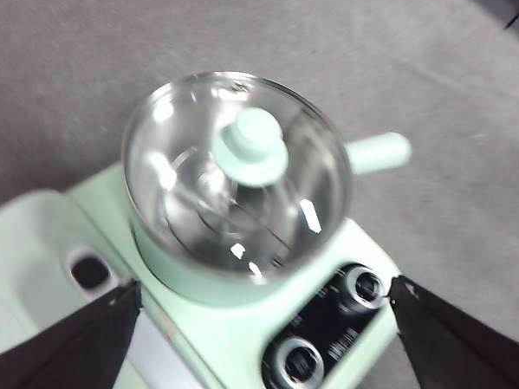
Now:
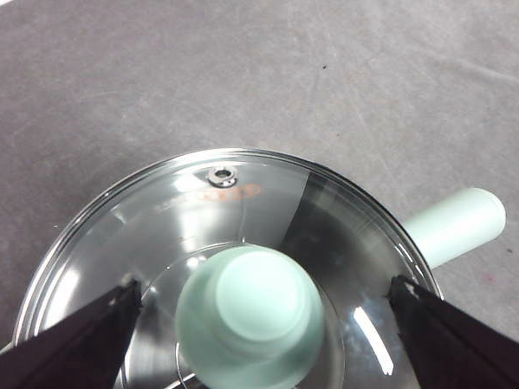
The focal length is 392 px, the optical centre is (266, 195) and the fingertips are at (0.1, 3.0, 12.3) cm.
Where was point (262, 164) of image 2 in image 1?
[261, 88]
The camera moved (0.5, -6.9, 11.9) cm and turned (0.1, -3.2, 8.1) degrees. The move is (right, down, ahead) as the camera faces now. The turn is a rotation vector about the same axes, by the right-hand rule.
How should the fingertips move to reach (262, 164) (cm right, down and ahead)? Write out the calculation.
Match in image 1: (261, 88)
Lens distortion: small
With the camera's turn undone = (261, 88) rotated by (-0.1, 3.2, -8.1) degrees = (268, 89)
Shift in y = 89 - 164 = -75 px
Pixels from centre = 89 - 195 = -106 px
Depth = (focal length × move down - pixels from centre × move ahead) / shift = (392 × (-6.9) - (-106) × 11.9) / (-75) = (-2704.8 - (-1261.4)) / (-75) = -1443.4 / (-75) = 19.2 cm
Right of the camera = (x - centre x) × depth / focal length = (262 - 266) × 19.2 / 392 = -0.2 cm
Down from the camera = (y - centre y) × depth / focal length = (164 - 195) × 19.2 / 392 = -1.5 cm
From the fingertips = (right, down, depth) - fingertips = (-0.2, -1.5, 19.2) - (0.1, 3.0, 12.3) = (-0.3, -4.5, 6.9) cm
Between the fingers? no
